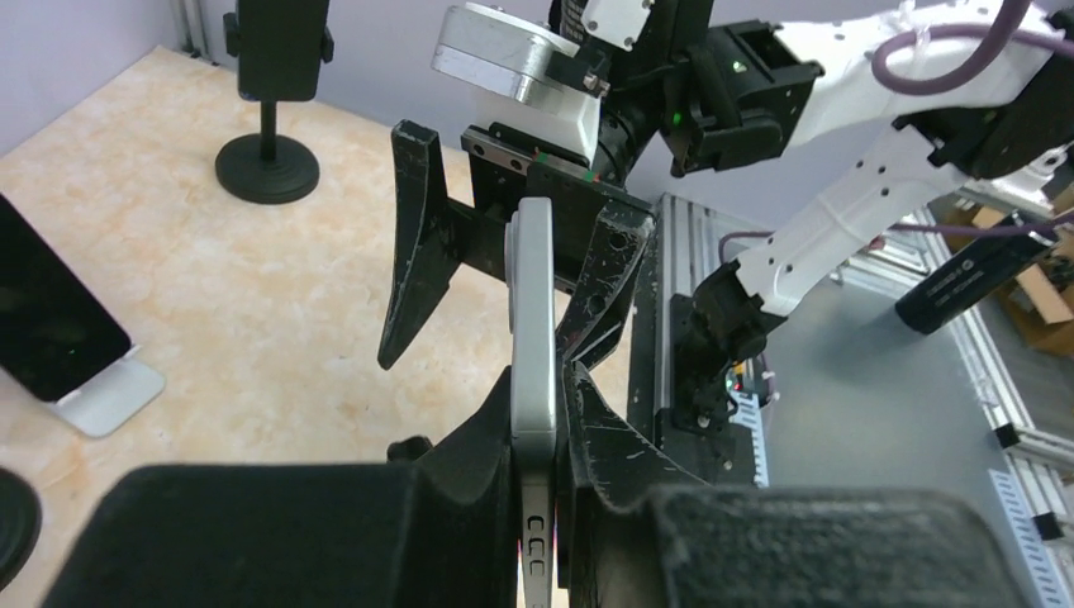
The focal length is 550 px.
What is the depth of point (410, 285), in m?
0.28
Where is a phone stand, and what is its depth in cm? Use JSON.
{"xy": [266, 165], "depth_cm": 64.0}
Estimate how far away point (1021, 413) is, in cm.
80.5
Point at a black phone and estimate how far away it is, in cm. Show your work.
Location: (277, 25)
Opposite edges: (240, 50), (322, 50)
Size in pixels = 322 - 240 = 82 px
Physical size ≈ 6.9 cm
Depth = focal length × physical size / size in pixels = 550 × 6.9 / 82 = 46.3 cm
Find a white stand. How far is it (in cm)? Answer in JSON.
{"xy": [99, 405], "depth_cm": 44.2}
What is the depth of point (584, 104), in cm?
22.2
